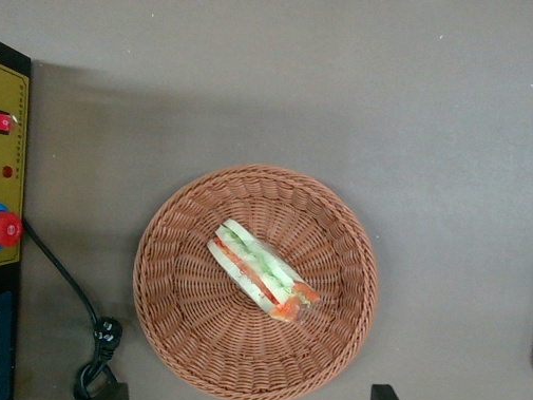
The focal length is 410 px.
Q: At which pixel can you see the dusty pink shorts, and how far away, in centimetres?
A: The camera can't see the dusty pink shorts from here.
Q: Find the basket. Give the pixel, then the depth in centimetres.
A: (185, 317), 53.9 centimeters
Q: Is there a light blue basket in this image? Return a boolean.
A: false
